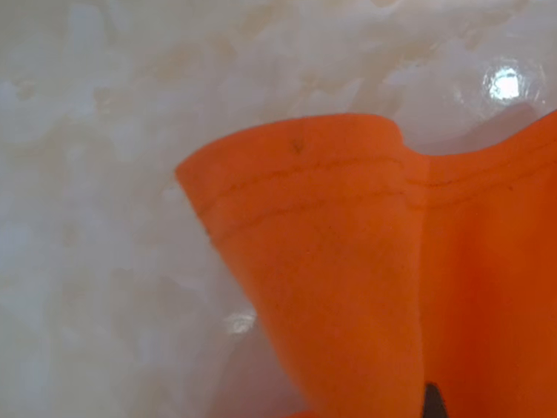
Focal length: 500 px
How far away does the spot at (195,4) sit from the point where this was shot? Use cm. About 18.9 cm from the camera.
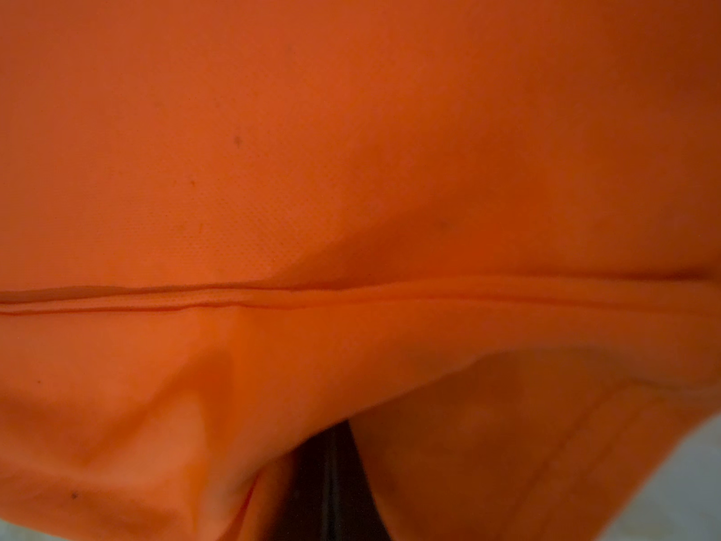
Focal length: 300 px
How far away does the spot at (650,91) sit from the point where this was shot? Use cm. About 7.3 cm from the camera.
